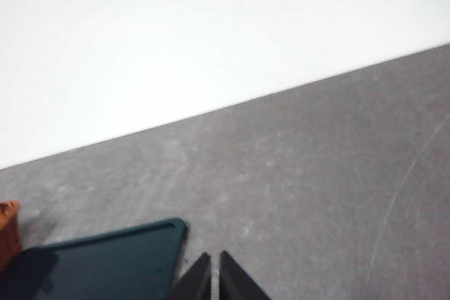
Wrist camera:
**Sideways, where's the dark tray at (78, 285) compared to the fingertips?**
Estimate: 15.7 cm left.

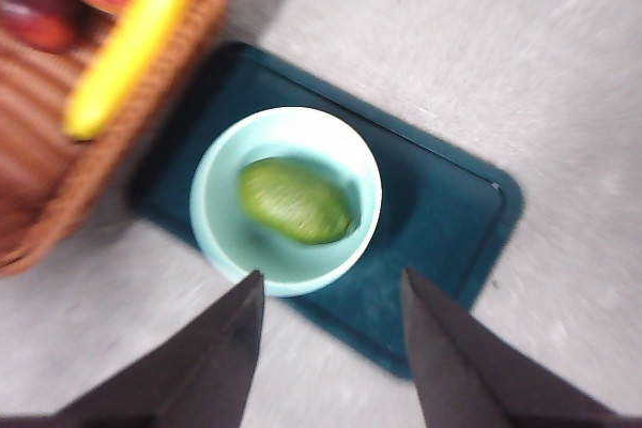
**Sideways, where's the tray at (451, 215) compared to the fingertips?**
Estimate: 8.7 cm right.

